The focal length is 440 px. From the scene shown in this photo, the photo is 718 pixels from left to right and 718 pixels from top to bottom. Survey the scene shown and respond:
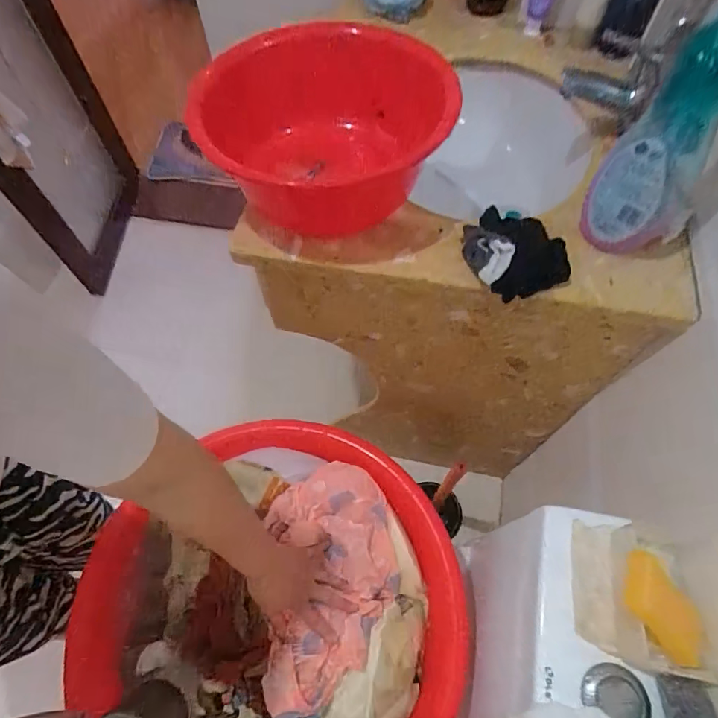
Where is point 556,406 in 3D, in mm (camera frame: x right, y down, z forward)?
(359, 90, 809)

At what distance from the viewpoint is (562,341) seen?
642 millimetres

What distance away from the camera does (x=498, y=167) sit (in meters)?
0.90

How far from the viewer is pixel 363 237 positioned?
1.990 feet

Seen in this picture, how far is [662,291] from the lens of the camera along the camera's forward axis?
1.787 feet

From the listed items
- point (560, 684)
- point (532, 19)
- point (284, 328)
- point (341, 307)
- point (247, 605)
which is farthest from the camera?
point (532, 19)

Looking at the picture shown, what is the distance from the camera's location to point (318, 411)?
918 mm

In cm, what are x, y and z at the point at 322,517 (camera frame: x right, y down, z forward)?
(-5.5, 23.2, 62.0)

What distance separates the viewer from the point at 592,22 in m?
0.88

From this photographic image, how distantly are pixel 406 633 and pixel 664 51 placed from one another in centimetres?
81.7

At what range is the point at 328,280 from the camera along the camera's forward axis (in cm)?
62.0

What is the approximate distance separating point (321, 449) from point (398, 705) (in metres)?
0.35

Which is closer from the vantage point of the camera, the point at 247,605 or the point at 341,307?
the point at 247,605

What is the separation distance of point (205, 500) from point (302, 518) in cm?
20.9

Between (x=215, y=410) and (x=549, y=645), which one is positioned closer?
(x=549, y=645)

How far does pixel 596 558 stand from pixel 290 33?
77.3cm

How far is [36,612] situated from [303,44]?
930 mm

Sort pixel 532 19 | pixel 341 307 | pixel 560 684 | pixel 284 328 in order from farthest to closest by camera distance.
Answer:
1. pixel 532 19
2. pixel 284 328
3. pixel 341 307
4. pixel 560 684

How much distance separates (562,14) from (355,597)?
1087 millimetres

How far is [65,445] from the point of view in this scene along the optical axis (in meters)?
0.28

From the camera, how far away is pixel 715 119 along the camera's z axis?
451 mm

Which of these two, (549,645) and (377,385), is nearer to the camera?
(549,645)

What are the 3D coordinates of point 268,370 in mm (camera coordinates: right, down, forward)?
(-180, 26, 858)
